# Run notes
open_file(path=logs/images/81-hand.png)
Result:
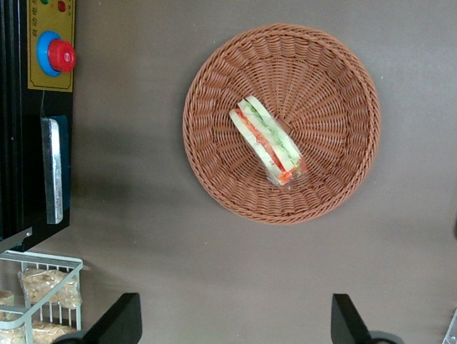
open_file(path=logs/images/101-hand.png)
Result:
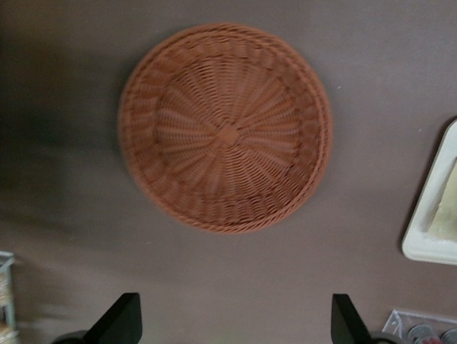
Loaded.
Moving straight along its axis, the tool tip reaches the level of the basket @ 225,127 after thirty-four centimetres.
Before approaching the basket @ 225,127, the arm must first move four centimetres left and ten centimetres up.
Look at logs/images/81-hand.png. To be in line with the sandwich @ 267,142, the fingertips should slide two centimetres right.
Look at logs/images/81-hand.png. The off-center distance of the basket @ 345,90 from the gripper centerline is fourteen centimetres right.
